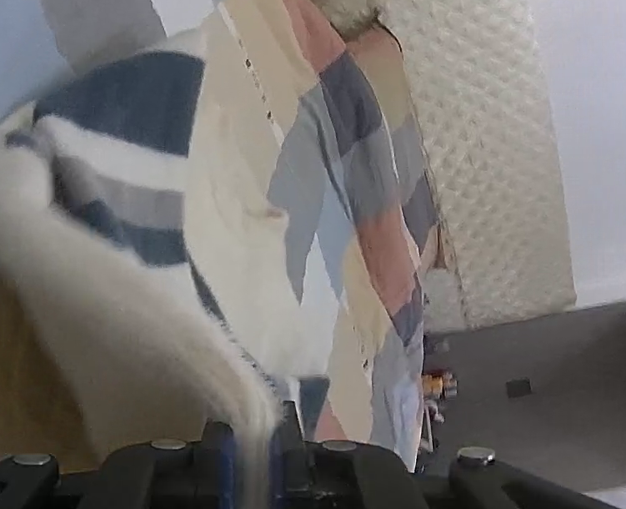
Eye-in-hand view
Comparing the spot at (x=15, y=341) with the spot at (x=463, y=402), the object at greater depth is the spot at (x=463, y=402).
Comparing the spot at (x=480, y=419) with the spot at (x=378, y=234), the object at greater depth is the spot at (x=480, y=419).
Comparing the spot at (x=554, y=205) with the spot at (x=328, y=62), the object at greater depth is the spot at (x=554, y=205).
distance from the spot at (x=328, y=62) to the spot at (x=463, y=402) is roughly 1.50 metres
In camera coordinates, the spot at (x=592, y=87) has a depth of 1.57 metres.
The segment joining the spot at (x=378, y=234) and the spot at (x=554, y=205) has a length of 0.67 metres.
